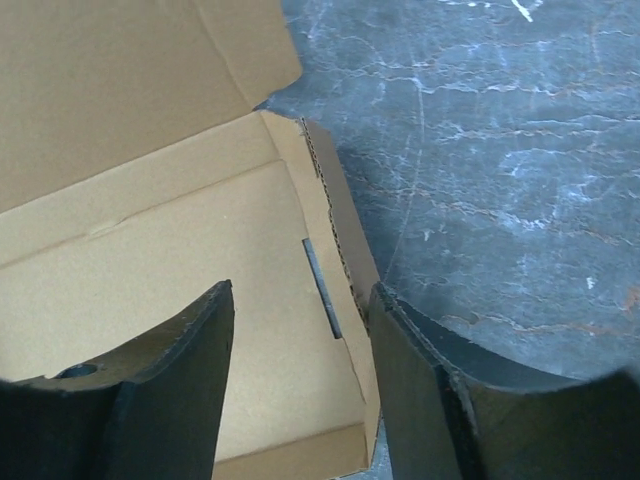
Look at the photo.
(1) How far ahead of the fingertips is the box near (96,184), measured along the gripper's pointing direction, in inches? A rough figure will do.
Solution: 3
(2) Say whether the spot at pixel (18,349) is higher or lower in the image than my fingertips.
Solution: lower
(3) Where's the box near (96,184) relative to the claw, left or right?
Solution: left
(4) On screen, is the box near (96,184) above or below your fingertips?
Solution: above
